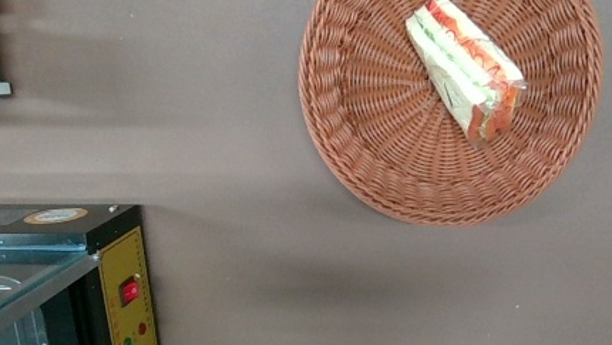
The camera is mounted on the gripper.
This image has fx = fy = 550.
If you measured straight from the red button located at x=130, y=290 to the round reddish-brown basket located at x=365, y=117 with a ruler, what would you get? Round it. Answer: About 32 cm.
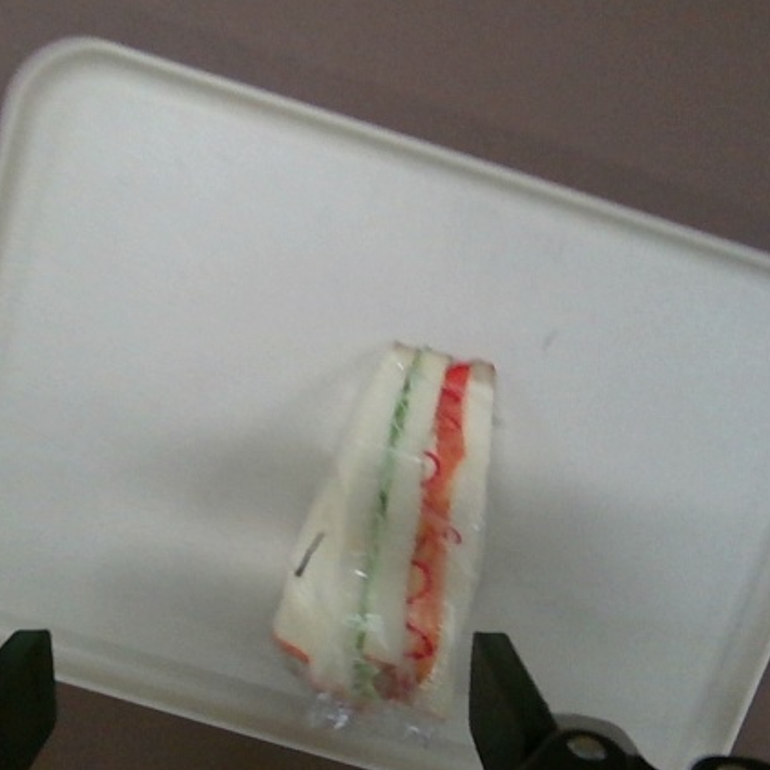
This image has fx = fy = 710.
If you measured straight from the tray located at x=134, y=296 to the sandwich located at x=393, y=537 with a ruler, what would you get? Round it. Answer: About 15 cm.
